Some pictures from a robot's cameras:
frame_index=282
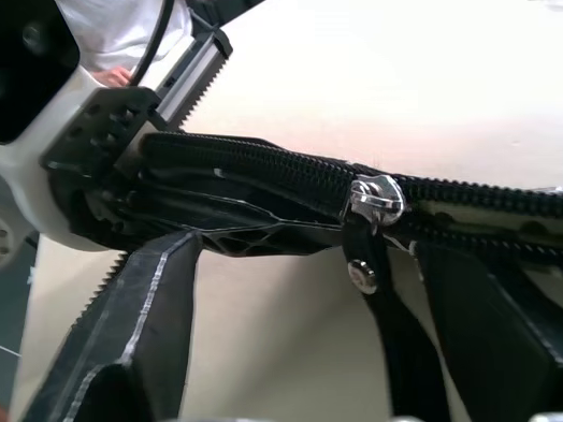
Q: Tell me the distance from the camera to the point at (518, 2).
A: 0.289 metres
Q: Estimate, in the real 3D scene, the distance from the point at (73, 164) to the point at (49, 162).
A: 0.008 metres
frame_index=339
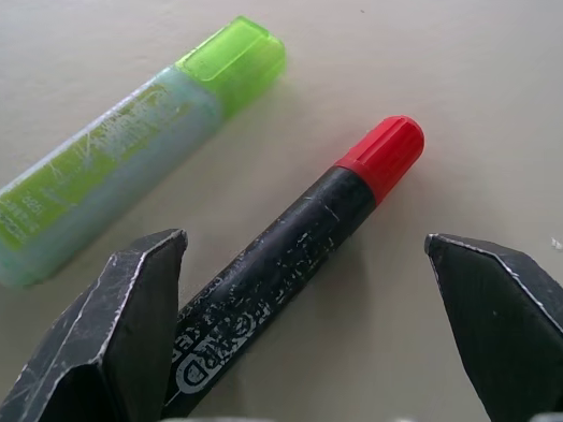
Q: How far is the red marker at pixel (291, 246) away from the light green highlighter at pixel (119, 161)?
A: 0.053 metres
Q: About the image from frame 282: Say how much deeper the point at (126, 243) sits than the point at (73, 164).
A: 0.021 metres
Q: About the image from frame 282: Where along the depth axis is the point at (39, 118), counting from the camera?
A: 0.133 metres
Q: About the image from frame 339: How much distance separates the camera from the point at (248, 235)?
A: 0.122 metres
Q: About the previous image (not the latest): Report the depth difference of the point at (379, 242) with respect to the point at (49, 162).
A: -0.049 metres
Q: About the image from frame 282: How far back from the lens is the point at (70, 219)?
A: 0.147 metres
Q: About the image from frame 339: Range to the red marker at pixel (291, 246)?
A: 0.110 metres
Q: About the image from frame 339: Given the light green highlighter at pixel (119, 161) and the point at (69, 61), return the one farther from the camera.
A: The point at (69, 61)
